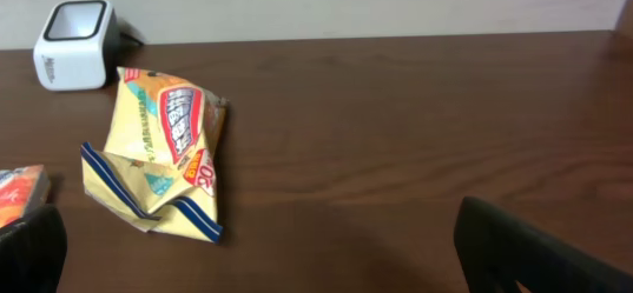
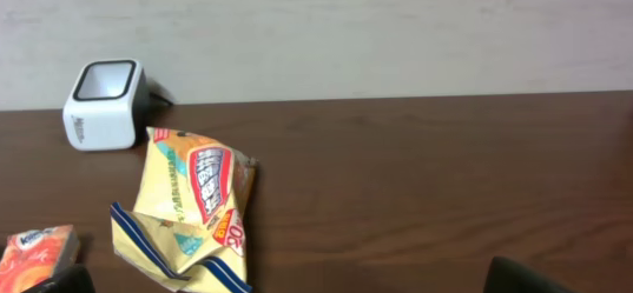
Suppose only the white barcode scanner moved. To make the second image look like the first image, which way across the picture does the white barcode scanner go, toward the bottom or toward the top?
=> toward the top
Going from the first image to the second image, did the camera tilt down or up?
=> up
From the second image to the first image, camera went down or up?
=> down
